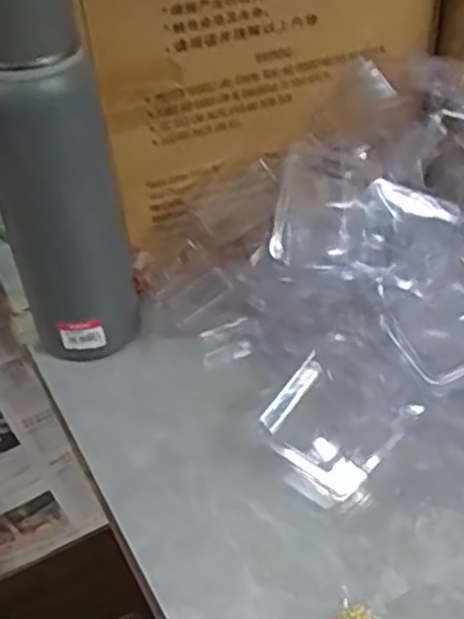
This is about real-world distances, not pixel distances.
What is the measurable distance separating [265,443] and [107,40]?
29.9 cm

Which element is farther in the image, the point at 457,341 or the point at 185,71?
the point at 185,71

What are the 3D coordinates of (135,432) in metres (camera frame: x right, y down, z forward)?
(-0.069, 0.090, 0.528)

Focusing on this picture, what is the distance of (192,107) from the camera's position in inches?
24.05

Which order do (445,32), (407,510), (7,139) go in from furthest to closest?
1. (445,32)
2. (7,139)
3. (407,510)

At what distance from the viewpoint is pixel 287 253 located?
1.847 ft

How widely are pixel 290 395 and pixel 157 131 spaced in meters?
0.239

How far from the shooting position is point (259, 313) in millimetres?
576

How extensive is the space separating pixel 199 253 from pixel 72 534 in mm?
467

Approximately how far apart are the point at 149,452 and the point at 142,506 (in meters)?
0.045

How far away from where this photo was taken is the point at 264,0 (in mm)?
584

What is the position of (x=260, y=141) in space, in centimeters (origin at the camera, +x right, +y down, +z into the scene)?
(2.4, -13.7, 64.5)

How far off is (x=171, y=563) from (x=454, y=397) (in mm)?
217

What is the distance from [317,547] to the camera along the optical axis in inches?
17.51

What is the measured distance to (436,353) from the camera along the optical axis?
1.639 ft

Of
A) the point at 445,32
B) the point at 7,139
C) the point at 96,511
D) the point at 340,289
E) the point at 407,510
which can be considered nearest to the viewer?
the point at 407,510

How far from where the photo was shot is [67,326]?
22.41 inches

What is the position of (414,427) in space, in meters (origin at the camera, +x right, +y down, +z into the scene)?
(0.122, 0.080, 0.488)

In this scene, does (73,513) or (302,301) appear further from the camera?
(73,513)

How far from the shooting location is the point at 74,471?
0.973 meters

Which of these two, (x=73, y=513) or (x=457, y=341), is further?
(x=73, y=513)

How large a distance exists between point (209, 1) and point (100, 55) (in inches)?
3.42

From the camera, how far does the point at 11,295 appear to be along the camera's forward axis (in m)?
0.685
